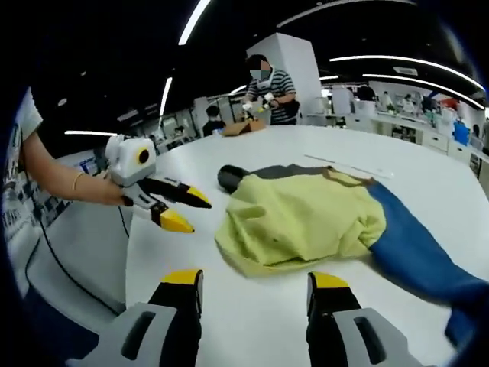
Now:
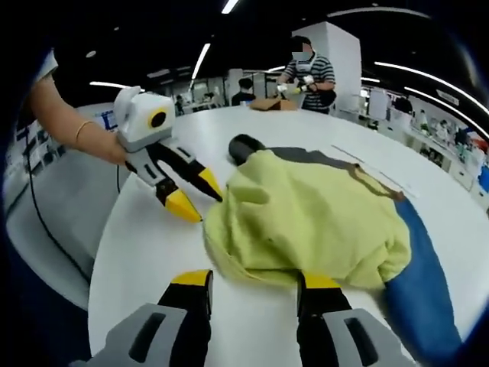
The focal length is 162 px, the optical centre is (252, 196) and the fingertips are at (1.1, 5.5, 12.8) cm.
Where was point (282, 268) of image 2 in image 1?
[288, 258]
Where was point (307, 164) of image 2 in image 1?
[287, 178]
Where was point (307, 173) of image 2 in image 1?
[289, 185]
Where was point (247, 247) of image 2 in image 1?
[260, 250]
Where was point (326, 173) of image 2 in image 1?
[305, 181]
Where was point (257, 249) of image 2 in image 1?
[267, 250]
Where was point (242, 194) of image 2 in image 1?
[243, 214]
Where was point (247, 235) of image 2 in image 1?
[257, 242]
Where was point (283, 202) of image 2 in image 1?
[276, 212]
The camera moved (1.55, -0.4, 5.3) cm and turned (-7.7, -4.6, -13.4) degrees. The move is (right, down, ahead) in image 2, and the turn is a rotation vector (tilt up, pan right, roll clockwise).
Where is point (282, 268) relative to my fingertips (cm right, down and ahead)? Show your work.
Match in image 1: (288, 258)
Lens distortion: small
Without the rotation = (288, 258) rotated by (7.7, 4.6, 13.4) degrees = (287, 243)
Parallax in y = 243 - 268 = -25 px
Pixels from centre = 243 - 196 = 47 px
Depth = (focal length * move down - pixels from centre * move ahead) / parallax = (162 * (-0.4) - 47 * 5.3) / (-25) = (-64.8 - 249.1) / (-25) = -313.9 / (-25) = 12.6 cm
Right of the camera ≈ 2.5 cm
Down from the camera ≈ 6.0 cm
From the fingertips = (right, down, depth) - fingertips = (2.5, 6.0, 12.6) - (1.1, 5.5, 12.8) = (1.4, 0.5, -0.2) cm
Between the fingers? yes
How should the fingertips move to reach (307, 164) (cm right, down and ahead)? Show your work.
Match in image 1: (287, 178)
Lens distortion: small
Without the rotation = (287, 178) rotated by (7.7, 4.6, 13.4) degrees = (308, 166)
Parallax in y = 166 - 164 = 2 px, too small to triangulate
Depth by eye ≈ 29.3 cm
Right of the camera ≈ 10.5 cm
Down from the camera ≈ -6.2 cm
From the fingertips = (right, down, depth) - fingertips = (10.5, -6.2, 29.3) - (1.1, 5.5, 12.8) = (9.4, -11.7, 16.5) cm
Between the fingers? no
